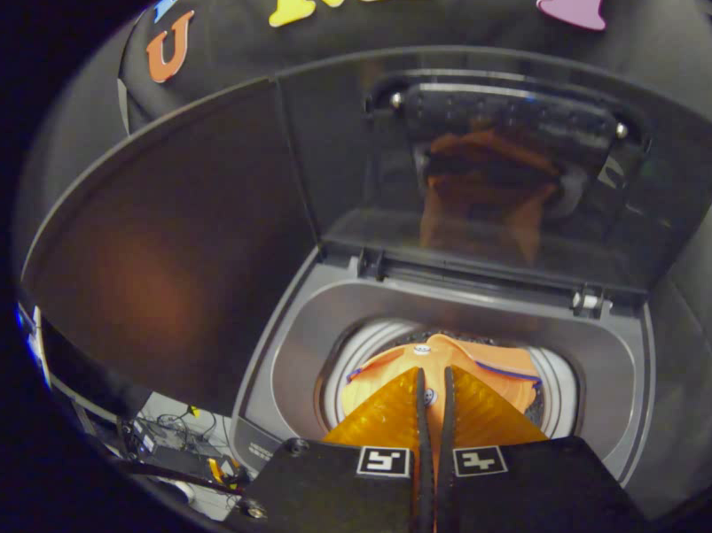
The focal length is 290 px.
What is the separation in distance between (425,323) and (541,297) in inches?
4.61

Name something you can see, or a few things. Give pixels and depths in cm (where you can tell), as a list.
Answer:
- lid (501, 173): 17.8 cm
- washer drum (559, 394)

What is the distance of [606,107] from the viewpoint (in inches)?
3.84

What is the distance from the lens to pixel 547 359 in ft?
0.713

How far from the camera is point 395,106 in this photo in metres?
0.172

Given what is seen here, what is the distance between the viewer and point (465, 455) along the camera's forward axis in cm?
5.9

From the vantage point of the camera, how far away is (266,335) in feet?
0.888

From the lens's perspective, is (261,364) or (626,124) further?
(261,364)

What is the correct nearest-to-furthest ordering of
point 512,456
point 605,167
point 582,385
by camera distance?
point 512,456 → point 605,167 → point 582,385

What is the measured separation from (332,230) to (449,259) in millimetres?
129

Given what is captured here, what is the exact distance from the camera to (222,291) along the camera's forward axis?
0.271 metres

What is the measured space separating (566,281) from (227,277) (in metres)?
0.330

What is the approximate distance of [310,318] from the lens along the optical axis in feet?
0.947

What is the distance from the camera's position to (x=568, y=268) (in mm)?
206

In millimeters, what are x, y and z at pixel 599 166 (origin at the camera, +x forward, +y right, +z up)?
(131, 162, 82)

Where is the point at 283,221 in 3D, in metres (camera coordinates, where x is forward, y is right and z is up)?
(0.337, -0.091, 0.060)

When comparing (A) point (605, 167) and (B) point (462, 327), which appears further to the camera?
(B) point (462, 327)

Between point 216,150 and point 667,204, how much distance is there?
389mm
